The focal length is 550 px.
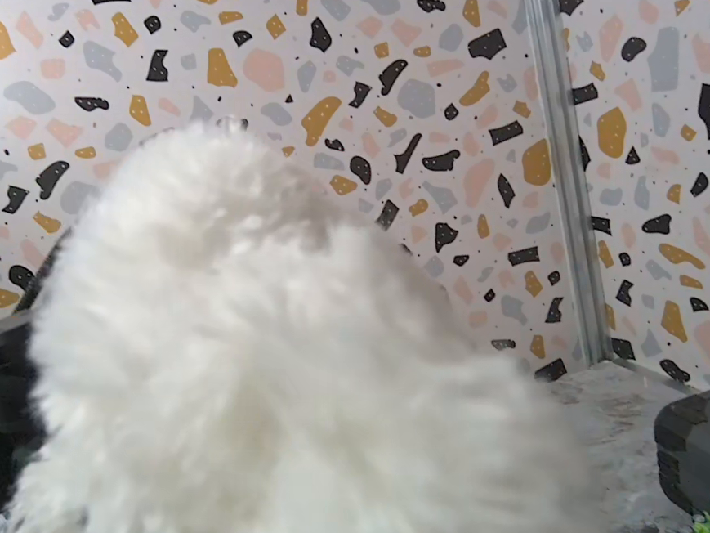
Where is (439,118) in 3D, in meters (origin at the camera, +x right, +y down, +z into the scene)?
(0.122, -0.207, 0.854)

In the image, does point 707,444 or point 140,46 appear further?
point 140,46

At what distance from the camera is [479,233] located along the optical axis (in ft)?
2.924

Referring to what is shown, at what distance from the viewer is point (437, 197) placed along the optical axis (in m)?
0.867

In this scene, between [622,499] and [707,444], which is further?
[622,499]

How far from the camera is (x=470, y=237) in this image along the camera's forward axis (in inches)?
34.97

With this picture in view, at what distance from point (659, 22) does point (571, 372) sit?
50.7cm

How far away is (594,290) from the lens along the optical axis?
0.928m

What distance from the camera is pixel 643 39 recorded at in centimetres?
73.4

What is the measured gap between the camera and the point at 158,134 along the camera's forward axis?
74.7cm

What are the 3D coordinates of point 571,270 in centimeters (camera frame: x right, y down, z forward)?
(34.3, 0.7, 93.6)

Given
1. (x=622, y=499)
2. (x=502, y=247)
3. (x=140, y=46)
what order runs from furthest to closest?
(x=502, y=247) → (x=140, y=46) → (x=622, y=499)

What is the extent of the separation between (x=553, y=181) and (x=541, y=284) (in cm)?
15.4

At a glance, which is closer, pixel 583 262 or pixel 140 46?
pixel 140 46

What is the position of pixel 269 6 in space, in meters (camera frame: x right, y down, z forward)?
(-0.125, -0.339, 0.770)

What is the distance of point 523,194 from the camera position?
2.960 feet

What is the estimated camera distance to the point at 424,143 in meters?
0.852

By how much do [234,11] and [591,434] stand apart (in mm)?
710

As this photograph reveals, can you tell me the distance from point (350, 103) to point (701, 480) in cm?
59.0

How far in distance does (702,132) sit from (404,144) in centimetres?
36.5

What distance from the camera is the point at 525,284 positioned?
0.922m

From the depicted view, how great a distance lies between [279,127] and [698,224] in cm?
55.5

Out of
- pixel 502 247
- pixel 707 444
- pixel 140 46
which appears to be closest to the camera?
pixel 707 444
